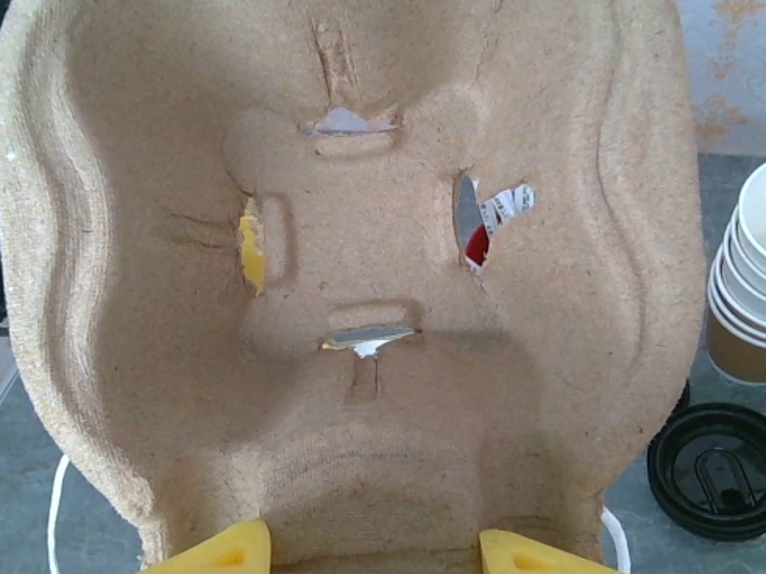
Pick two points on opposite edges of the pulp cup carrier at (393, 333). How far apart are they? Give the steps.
Actual size ≈ 10.1 cm
Edge pixels: (11, 333), (698, 333)
Size in the image = 698 - 11 = 687 px
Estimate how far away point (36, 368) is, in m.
0.090
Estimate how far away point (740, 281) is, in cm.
36.0
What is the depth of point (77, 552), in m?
0.560
